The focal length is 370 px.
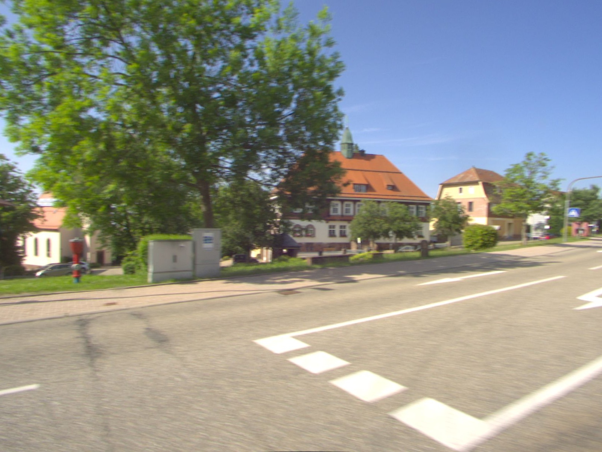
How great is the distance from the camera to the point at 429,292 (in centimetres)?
840

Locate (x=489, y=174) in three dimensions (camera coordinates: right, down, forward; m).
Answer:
(38.47, -10.04, 74.87)

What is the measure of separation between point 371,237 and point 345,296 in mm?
45423

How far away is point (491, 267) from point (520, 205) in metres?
14.9

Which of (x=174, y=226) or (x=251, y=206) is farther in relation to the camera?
(x=174, y=226)

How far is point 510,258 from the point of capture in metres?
17.4

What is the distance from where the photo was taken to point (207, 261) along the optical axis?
10.9 m

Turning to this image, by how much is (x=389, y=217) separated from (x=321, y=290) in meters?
46.2

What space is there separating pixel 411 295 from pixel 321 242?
5227 centimetres

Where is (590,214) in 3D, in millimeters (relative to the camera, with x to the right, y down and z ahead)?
(32188, -1196, 40656)

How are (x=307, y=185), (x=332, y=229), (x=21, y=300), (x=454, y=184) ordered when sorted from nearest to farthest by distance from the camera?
(x=21, y=300) → (x=307, y=185) → (x=332, y=229) → (x=454, y=184)

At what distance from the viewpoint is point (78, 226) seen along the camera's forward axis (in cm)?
947

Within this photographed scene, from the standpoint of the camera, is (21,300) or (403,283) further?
(403,283)

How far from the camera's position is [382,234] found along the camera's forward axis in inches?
2097

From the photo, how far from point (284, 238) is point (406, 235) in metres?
18.6

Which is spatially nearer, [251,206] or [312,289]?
[312,289]

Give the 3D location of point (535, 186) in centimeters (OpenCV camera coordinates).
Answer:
(1682, -270, 2627)

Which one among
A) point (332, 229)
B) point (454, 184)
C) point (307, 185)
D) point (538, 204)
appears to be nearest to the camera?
point (307, 185)

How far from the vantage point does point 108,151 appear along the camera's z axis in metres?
10.1

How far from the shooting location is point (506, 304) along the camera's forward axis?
7017mm

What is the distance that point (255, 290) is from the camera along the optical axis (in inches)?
347

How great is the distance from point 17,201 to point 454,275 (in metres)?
76.7

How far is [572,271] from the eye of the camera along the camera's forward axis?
41.1 feet
